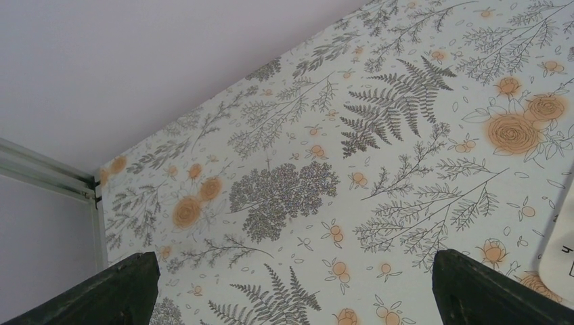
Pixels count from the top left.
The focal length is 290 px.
* **claw tip to the floral cloth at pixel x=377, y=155 distance:** 24.3 cm.
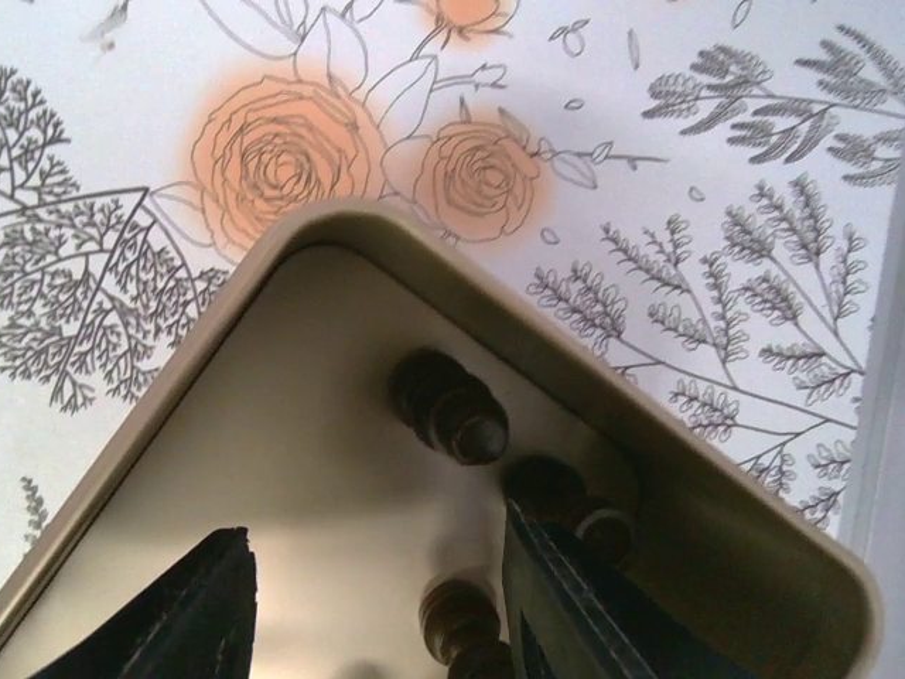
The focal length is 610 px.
* **claw tip to the floral cloth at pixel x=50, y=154 distance:** 10.2 cm.
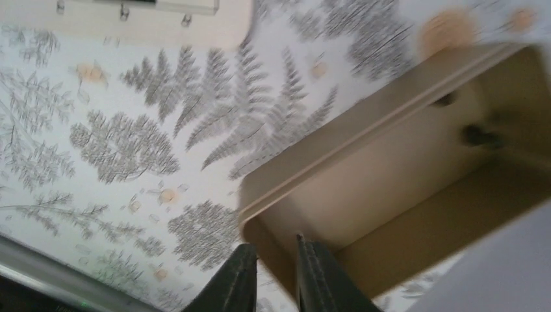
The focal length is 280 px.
* **claw tip to the small tan box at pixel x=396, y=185 distance:** 15.8 cm.
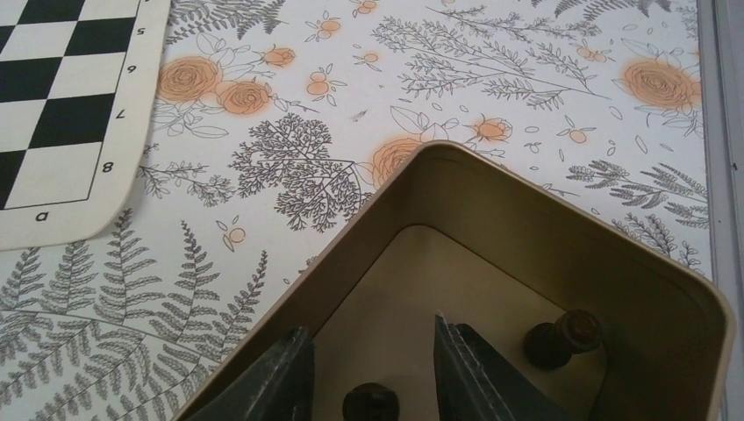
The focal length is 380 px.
* **claw tip to the floral cloth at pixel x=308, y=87 distance:** 17.3 cm.
